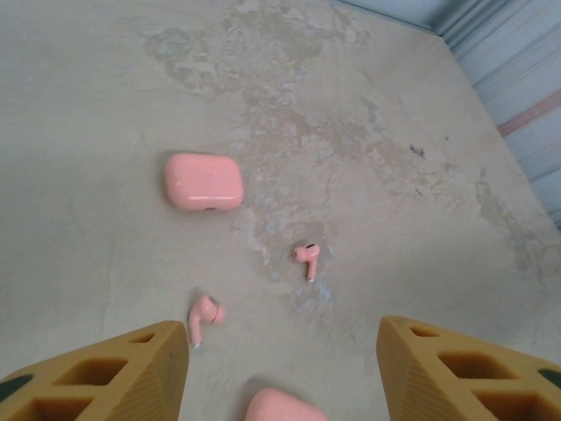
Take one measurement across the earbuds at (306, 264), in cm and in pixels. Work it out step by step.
Physical size ~ 2.9 cm
Endpoints: (306, 245), (306, 279)
Size in the image = 279 - 245 = 34 px
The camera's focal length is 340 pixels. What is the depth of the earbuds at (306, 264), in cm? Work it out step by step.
Distance from the camera = focal length * physical size / size in the image = 340 * 2.9 / 34 = 29.0 cm
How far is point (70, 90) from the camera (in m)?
0.251
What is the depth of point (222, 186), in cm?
26.1
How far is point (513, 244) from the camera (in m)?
0.504
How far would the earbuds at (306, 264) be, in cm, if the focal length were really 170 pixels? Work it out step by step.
Distance from the camera = focal length * physical size / size in the image = 170 * 2.9 / 34 = 14.5 cm
